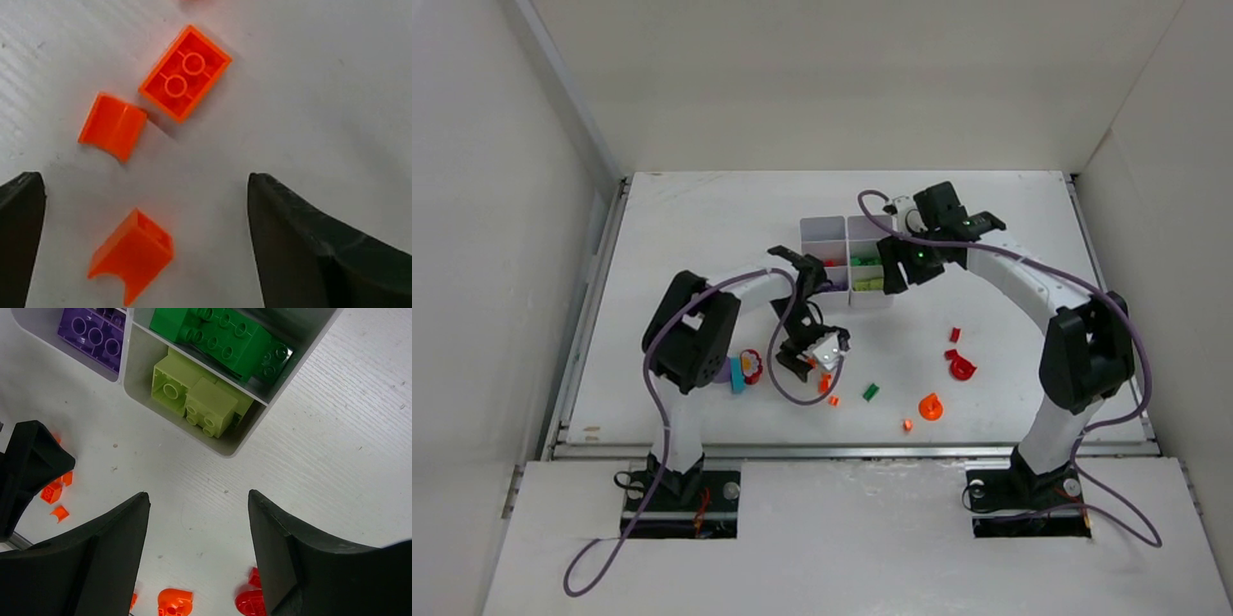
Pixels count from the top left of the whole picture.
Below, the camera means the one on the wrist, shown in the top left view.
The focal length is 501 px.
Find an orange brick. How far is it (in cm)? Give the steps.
Position in the image: (186, 73)
Endpoints: (159, 108), (211, 41)
Span in pixels = sqrt((211 - 159)**2 + (108 - 41)**2) = 85 px
Real span ~ 2.3 cm
Distance from the camera = focal length * real span / span in pixels = 501 * 2.3 / 85 = 13.6 cm
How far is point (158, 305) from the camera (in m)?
0.17
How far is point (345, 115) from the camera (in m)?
0.16
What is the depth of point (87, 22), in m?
0.15
